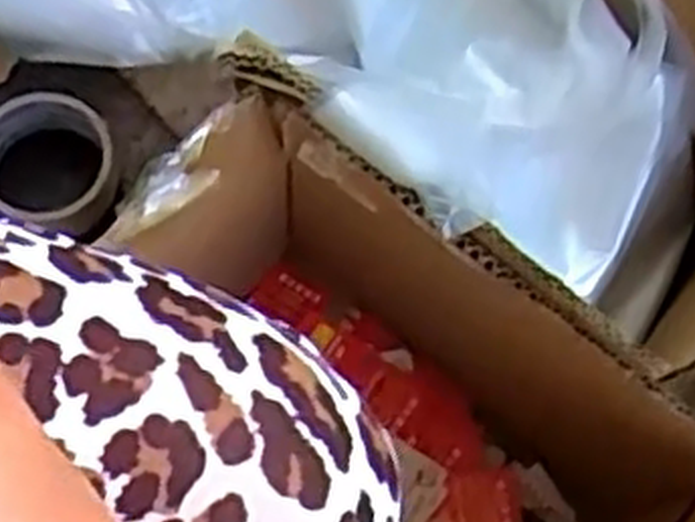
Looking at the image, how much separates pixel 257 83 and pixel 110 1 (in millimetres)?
92

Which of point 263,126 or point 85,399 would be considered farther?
point 263,126

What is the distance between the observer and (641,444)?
0.568m

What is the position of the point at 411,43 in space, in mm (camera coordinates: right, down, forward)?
(31, -107, 571)

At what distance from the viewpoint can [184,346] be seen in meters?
0.322

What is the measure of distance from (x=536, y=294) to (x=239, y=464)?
23.7 centimetres

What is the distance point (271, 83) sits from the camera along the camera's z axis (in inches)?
21.03

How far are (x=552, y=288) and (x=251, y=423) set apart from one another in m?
0.225

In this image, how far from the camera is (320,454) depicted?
12.51 inches

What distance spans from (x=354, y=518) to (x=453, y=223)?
202 millimetres

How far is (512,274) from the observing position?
0.512 metres

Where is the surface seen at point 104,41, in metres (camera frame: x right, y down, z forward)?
(-0.120, -0.108, 0.571)

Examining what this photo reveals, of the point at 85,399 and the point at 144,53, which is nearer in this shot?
the point at 85,399

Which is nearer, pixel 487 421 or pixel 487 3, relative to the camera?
pixel 487 3

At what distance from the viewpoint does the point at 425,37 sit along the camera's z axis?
0.574m

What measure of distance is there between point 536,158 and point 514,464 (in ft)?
0.794

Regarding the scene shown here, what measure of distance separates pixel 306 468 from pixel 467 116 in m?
0.271

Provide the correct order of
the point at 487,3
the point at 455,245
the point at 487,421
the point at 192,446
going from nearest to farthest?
the point at 192,446
the point at 455,245
the point at 487,3
the point at 487,421

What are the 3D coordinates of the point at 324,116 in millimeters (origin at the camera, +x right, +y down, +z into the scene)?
(-11, -66, 529)

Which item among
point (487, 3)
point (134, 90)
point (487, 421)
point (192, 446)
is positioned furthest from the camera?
point (134, 90)

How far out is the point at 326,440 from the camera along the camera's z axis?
1.060 feet

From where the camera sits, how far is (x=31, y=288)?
1.111 feet

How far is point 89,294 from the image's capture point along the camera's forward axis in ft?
1.107
